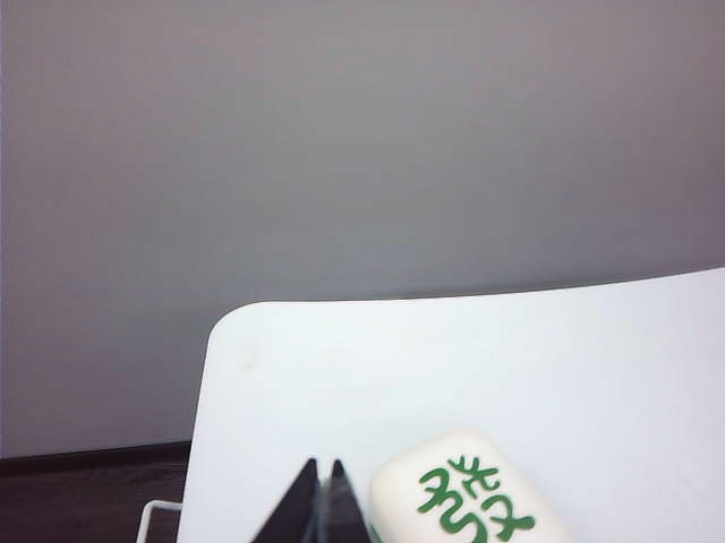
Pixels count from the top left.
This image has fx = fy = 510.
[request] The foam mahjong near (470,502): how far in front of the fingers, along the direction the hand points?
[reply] 11.4 cm.
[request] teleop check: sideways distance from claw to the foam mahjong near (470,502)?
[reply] 6.0 cm to the right.
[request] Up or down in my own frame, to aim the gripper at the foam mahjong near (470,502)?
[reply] Down.
